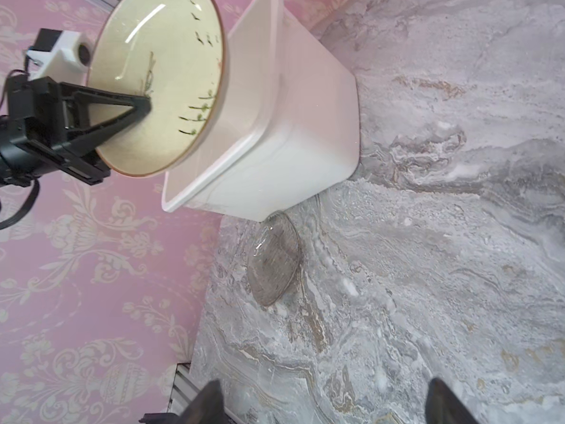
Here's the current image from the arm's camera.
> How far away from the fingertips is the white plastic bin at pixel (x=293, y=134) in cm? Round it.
33 centimeters
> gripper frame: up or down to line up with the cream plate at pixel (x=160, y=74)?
up
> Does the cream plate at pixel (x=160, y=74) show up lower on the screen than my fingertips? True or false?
false
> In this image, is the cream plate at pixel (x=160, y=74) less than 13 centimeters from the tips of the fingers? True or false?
false
